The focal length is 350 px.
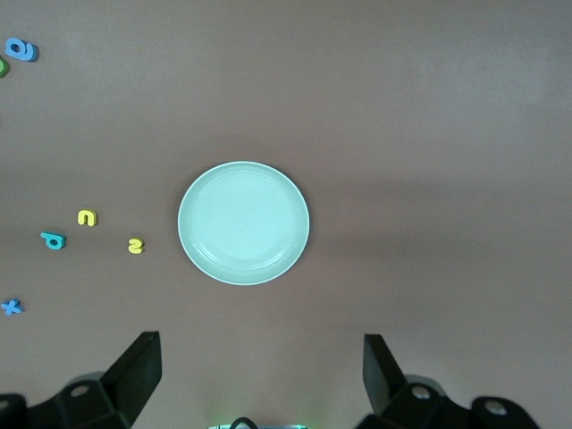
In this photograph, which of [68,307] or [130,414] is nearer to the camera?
[130,414]

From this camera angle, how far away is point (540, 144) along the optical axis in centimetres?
53.3

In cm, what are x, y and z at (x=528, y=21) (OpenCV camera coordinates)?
(33.4, -27.1, 47.7)

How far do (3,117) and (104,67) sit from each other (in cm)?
16.2

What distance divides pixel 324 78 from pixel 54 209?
45.1cm

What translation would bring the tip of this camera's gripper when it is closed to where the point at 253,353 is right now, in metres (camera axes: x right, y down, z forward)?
(-0.052, 0.190, 0.463)

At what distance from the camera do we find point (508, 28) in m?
0.479

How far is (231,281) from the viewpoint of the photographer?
1.820 feet

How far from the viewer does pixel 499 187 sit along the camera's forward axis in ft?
1.812

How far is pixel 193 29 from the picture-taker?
0.461 meters

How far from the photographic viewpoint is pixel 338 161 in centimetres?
52.6

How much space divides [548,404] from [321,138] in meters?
0.720

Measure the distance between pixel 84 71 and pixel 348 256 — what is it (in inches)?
18.69

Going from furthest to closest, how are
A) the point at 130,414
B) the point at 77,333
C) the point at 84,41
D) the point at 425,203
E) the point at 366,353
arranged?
1. the point at 77,333
2. the point at 425,203
3. the point at 84,41
4. the point at 366,353
5. the point at 130,414

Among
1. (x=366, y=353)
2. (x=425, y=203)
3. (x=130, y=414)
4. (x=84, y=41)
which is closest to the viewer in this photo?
(x=130, y=414)

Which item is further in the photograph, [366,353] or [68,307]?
[68,307]

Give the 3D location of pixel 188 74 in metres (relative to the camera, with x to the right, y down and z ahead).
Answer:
(-0.139, -0.196, 0.477)

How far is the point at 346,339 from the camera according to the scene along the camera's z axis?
628 mm

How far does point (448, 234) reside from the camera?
0.574 metres

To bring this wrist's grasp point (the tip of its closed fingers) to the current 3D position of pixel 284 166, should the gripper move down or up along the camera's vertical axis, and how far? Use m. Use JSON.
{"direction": "up", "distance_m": 0.134}

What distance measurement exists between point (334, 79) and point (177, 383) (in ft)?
1.948

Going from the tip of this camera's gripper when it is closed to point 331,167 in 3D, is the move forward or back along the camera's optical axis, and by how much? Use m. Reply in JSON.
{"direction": "forward", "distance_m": 0.364}

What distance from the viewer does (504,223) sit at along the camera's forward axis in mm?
573

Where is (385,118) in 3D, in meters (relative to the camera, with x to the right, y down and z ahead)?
(0.144, -0.144, 0.509)

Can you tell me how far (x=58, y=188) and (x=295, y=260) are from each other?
375 mm

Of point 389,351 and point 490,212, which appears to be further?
point 490,212

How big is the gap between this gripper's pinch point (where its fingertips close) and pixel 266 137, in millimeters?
388
